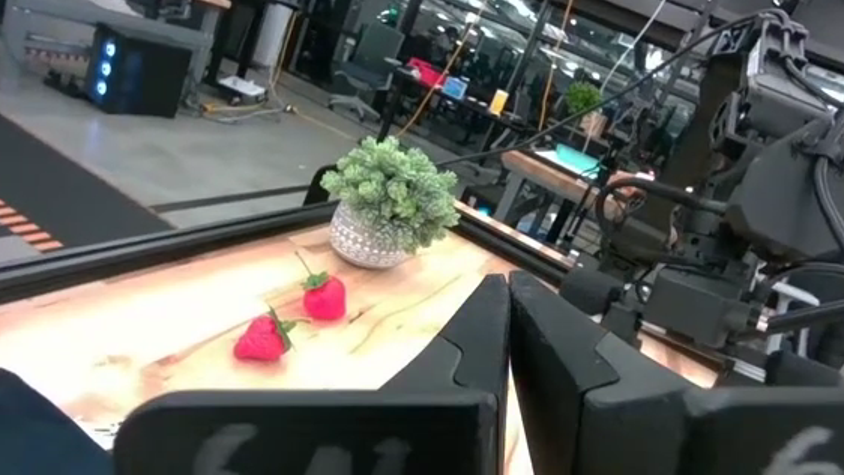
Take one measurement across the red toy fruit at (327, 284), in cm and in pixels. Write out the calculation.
Actual size ≈ 3.4 cm
Edges: (304, 288), (343, 282)
Size in the image = √((343 − 304)² + (288 − 282)²) = 39 px
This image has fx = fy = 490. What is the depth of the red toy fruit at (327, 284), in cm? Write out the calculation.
Distance from the camera = focal length × actual size / size in the image = 490 × 3.4 / 39 = 42.7 cm
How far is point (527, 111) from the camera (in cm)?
444.7
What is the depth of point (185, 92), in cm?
331.0
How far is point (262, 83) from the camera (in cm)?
443.9
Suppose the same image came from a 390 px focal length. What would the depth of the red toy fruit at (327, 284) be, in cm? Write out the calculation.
Distance from the camera = focal length × actual size / size in the image = 390 × 3.4 / 39 = 34.0 cm
